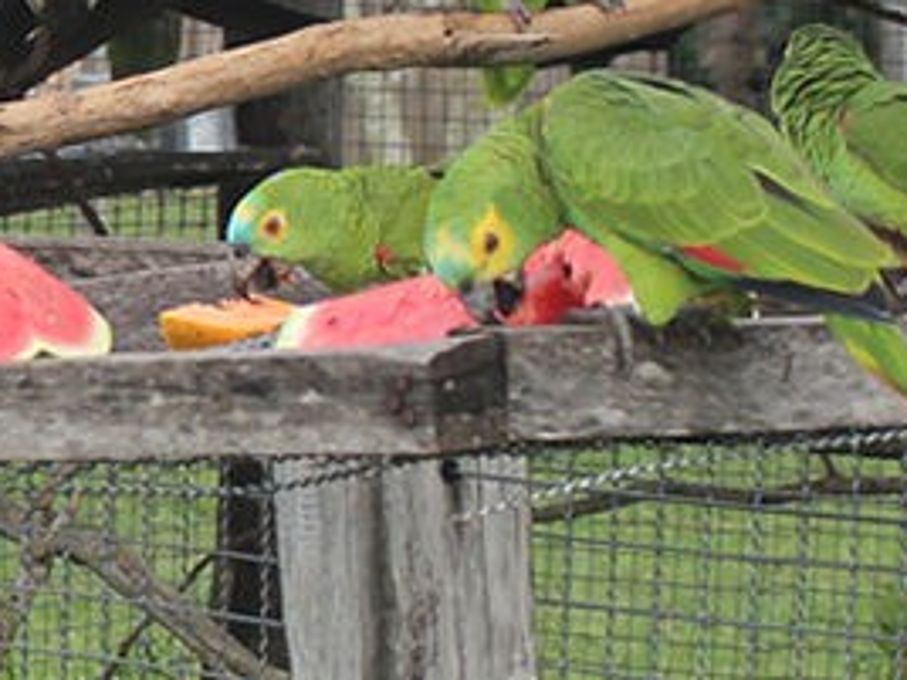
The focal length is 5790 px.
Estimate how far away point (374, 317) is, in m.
5.008
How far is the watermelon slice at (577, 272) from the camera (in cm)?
502.7
